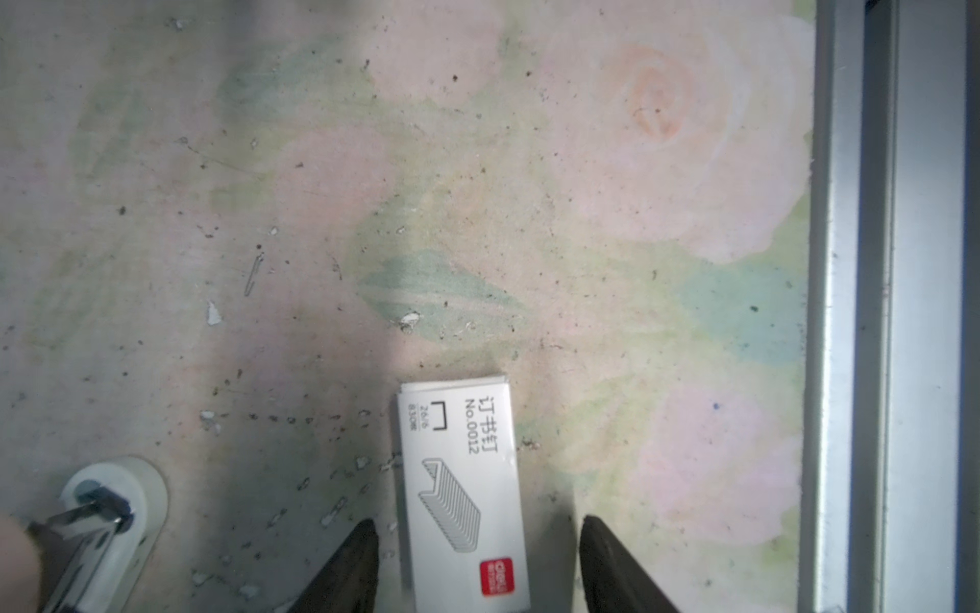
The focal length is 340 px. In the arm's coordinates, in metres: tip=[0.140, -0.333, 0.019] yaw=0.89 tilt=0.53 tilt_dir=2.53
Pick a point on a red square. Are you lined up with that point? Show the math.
Red square: pixel (495, 569)
Where the gripper would land: (473, 534)
Error right in the picture ≈ 0.006 m
Error up in the picture ≈ -0.008 m
Picture right, in the arm's axes = (cos(yaw), sin(yaw)) = (cos(0.89), sin(0.89)) = (0.629, 0.777)
Picture up, in the arm's axes = (-sin(yaw), cos(yaw)) = (-0.777, 0.629)
Move = error right × picture right + error up × picture up = 0.006 × (0.629, 0.777) + (-0.008) × (-0.777, 0.629) = (0.010, 0.000) m
Goal = tip + move = (0.140, -0.333) + (0.010, 0.000) = (0.150, -0.333) m
Distance to move = √(0.010² + 0.000²) = 0.010 m
Lined up (within 0.02 m)? 0.010 < 0.02, so yes
